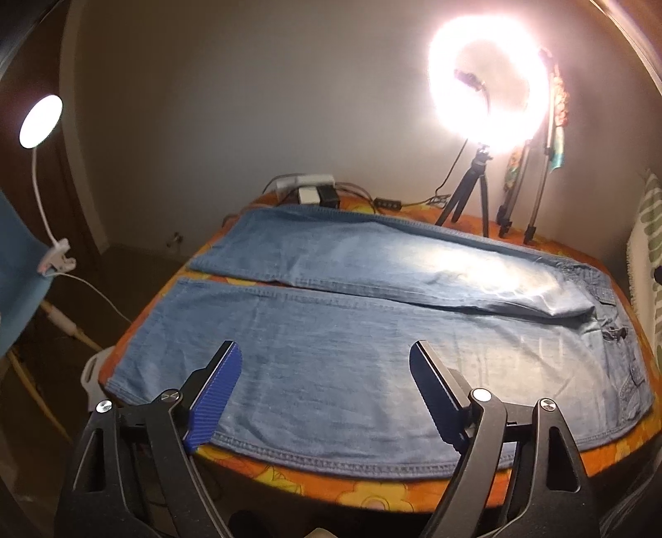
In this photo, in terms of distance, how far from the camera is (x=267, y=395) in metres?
0.256

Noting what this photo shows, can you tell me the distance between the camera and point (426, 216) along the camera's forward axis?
1.923 feet

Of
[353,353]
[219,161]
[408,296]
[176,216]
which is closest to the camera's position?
[353,353]

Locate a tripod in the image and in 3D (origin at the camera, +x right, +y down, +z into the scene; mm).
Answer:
(468, 186), at (296, -184, 454)

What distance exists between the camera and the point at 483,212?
45.0cm

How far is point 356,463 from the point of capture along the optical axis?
194 millimetres

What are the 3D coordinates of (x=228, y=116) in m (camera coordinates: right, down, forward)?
(-0.286, -0.455, 0.596)

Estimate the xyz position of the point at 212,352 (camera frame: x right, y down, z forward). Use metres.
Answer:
(-0.149, 0.102, 0.299)

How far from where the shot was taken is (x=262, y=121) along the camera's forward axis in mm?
591

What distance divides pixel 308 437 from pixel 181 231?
3.222 ft

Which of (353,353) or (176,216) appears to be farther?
(176,216)

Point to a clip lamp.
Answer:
(39, 122)

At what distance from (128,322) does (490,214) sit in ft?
4.221

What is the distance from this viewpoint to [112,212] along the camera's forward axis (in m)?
0.999

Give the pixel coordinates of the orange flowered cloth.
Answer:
(372, 492)

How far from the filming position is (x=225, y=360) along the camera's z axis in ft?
0.307

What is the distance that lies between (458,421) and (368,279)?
13.36 inches

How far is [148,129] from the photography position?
0.662m

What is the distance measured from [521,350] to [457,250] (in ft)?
0.808
